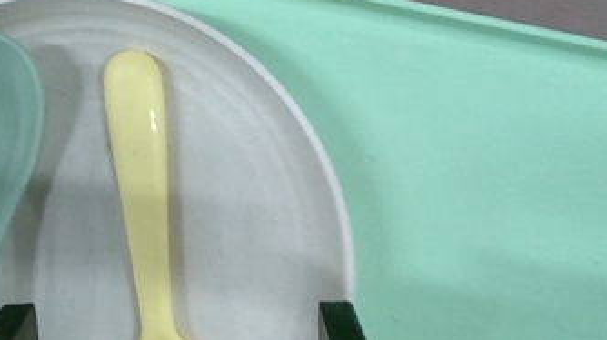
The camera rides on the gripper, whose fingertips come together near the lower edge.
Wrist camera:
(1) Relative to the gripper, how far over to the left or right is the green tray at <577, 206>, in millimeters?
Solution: 139 millimeters to the right
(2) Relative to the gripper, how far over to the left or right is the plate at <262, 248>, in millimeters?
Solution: 26 millimeters to the right
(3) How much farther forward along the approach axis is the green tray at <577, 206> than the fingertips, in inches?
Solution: 3.5 inches
